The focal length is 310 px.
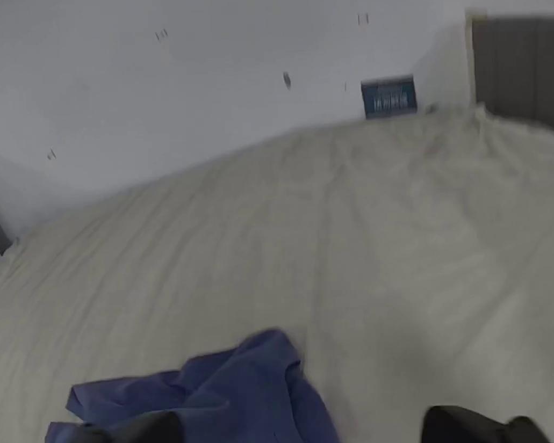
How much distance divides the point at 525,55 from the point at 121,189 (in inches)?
53.50

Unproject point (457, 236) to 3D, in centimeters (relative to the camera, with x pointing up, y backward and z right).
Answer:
(-1.2, -32.9, 21.9)

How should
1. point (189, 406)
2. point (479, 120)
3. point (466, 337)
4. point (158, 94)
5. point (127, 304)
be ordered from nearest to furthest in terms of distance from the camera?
1. point (466, 337)
2. point (189, 406)
3. point (127, 304)
4. point (479, 120)
5. point (158, 94)

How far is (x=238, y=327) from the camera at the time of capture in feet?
1.052

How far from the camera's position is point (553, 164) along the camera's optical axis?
38.6cm

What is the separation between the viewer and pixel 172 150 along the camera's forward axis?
1054mm

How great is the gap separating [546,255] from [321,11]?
894 mm

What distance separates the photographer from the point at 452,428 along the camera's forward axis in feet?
0.222

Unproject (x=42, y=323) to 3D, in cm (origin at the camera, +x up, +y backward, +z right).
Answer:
(-17.0, -45.5, -45.8)

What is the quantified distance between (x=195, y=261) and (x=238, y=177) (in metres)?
0.309

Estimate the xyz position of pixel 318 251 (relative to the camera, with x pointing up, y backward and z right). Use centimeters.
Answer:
(-3.8, -39.0, 5.3)

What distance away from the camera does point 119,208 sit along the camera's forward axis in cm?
85.0

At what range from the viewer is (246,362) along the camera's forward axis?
0.825ft

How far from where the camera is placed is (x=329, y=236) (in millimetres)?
408

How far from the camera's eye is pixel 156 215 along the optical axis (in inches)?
27.06

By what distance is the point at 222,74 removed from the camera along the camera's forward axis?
3.013 feet

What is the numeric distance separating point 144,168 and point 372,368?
42.82 inches

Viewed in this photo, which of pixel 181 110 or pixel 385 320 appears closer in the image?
pixel 385 320

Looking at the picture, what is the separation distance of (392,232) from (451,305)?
0.456 feet

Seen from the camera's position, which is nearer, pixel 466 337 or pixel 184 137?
pixel 466 337

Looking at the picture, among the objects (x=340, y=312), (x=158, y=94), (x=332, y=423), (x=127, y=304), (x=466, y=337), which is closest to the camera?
(x=332, y=423)

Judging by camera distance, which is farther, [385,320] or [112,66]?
[112,66]

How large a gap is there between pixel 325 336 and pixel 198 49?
94.8 centimetres
